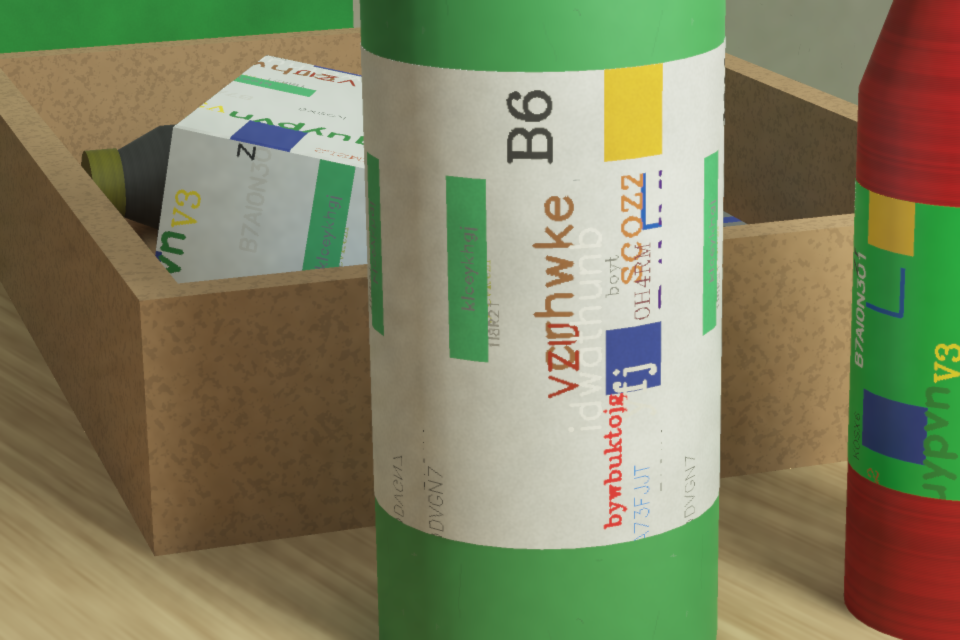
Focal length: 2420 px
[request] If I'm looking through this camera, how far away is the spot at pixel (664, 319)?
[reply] around 22.4 in
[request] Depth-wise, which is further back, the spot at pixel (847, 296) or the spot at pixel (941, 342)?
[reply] the spot at pixel (847, 296)
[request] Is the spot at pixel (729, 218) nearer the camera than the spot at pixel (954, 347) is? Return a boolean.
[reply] false
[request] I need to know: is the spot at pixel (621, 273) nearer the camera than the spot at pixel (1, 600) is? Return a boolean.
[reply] true
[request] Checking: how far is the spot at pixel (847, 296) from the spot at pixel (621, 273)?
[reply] around 7.4 in
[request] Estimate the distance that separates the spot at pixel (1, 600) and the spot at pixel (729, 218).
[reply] around 12.7 in
